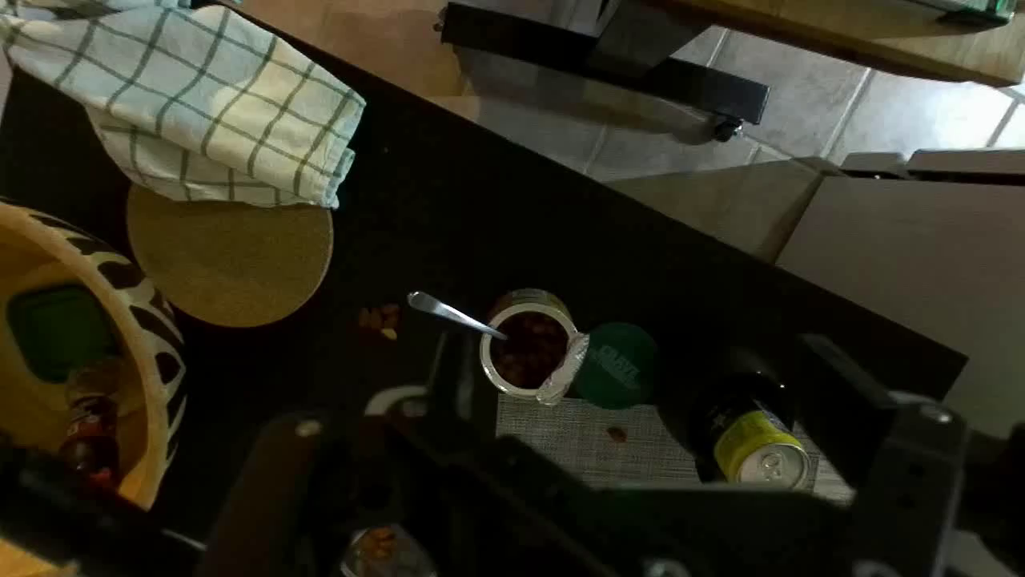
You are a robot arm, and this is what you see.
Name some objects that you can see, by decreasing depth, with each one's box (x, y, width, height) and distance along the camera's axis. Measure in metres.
gray woven placemat: [496, 395, 355, 106], 0.586 m
green plastic lid: [573, 323, 84, 87], 0.564 m
green plastic lid: [6, 285, 113, 98], 0.538 m
round cork trivet: [127, 186, 206, 142], 0.537 m
large patterned bowl: [0, 199, 185, 378], 0.509 m
checkered dish towel: [0, 0, 365, 208], 0.480 m
small plastic bottle: [58, 357, 64, 133], 0.469 m
metal spoon: [408, 291, 100, 50], 0.445 m

